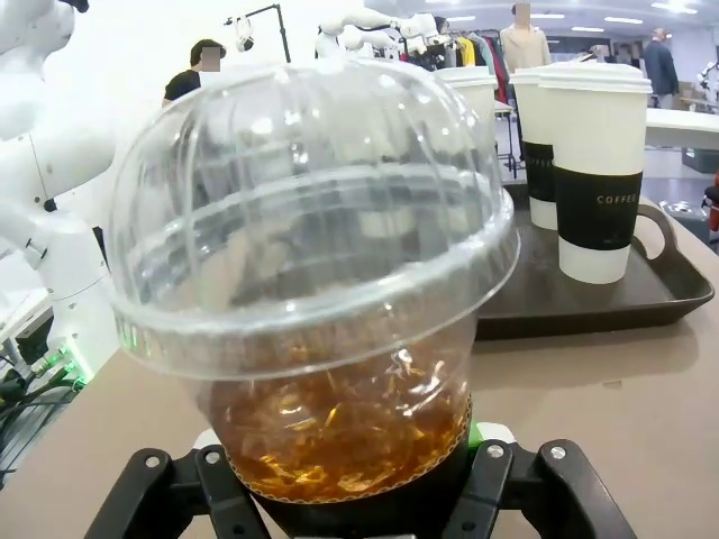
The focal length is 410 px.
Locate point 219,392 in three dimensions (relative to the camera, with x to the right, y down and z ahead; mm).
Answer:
(-28, 22, 76)

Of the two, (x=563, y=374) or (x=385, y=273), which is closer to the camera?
(x=385, y=273)

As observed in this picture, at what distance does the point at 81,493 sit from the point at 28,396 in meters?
0.43

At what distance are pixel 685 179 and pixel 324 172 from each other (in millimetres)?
4658

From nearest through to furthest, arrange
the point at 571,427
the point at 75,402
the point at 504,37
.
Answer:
the point at 571,427 → the point at 75,402 → the point at 504,37

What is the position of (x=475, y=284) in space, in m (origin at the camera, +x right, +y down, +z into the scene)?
(0.021, 0.001, 0.073)

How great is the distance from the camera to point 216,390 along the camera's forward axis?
76 mm

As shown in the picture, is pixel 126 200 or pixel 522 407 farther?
pixel 522 407

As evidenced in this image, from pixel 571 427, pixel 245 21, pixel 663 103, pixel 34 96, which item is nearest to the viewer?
pixel 571 427

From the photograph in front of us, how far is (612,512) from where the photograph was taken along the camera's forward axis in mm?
66

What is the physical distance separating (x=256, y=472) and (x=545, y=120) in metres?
0.38

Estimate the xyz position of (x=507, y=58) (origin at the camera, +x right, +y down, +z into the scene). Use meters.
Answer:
(1.478, -2.234, 3.487)

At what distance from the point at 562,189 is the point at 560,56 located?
19.642 ft

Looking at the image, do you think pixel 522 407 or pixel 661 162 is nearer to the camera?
pixel 522 407

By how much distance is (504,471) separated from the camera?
8.7cm

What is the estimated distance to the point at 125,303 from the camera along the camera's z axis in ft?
0.24

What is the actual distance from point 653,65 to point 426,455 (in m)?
6.45

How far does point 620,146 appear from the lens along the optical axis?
9.03 inches

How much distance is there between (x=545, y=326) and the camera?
24.7cm

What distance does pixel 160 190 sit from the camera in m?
0.07

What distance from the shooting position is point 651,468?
149 millimetres

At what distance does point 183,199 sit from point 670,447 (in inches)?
9.25

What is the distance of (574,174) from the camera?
0.26 meters
